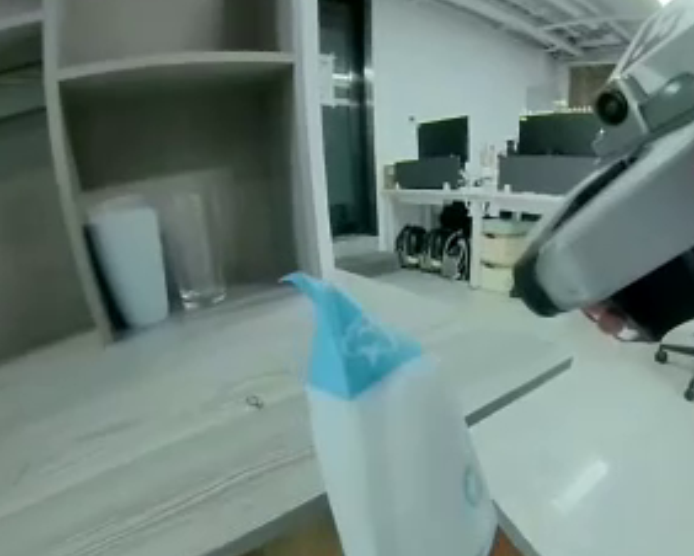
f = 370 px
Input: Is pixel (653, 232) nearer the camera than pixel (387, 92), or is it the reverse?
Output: pixel (653, 232)
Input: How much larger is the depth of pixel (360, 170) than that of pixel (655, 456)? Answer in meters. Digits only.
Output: 2.69
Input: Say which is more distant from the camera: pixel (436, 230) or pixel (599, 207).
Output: pixel (436, 230)
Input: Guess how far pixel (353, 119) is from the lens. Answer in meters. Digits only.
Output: 3.51
